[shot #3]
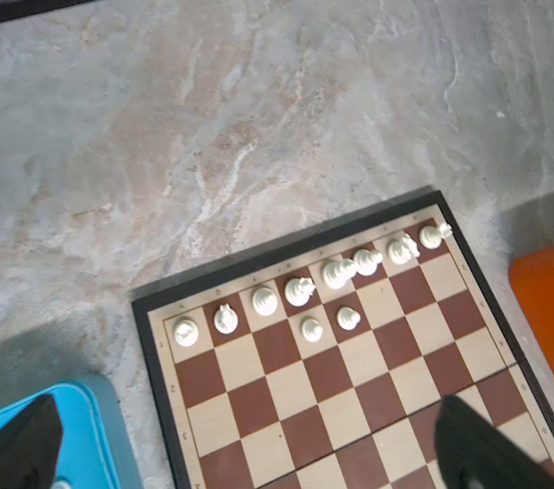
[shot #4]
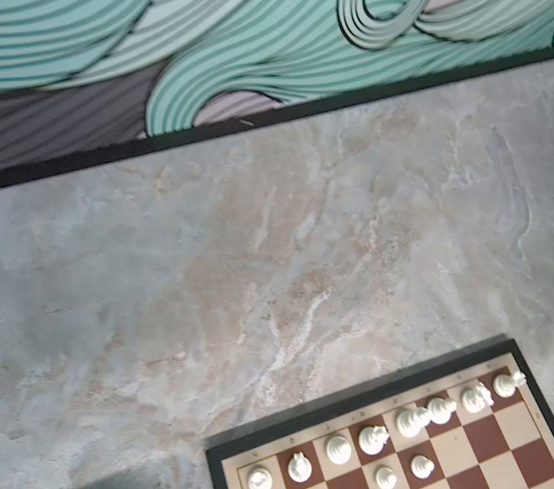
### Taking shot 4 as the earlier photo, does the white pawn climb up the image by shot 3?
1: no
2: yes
2

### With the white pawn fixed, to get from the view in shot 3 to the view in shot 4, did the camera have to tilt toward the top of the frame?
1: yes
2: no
1

